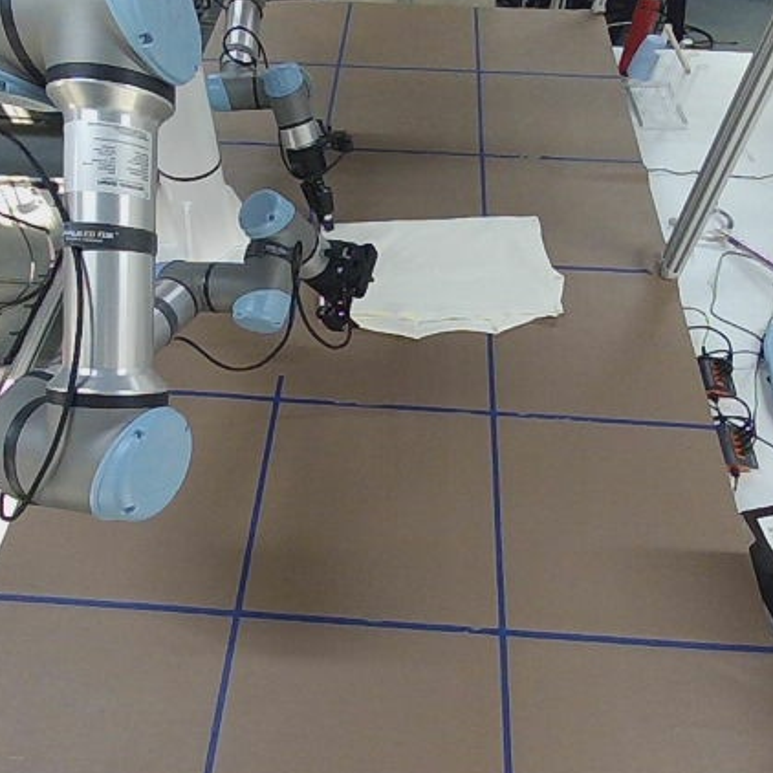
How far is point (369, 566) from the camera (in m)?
1.061
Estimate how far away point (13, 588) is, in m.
1.039
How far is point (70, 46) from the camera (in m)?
0.589
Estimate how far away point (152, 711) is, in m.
0.937
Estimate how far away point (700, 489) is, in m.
1.142
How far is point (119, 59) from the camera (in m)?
0.593
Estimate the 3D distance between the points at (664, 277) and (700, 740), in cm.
91.1
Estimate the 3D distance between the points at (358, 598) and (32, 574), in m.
0.509
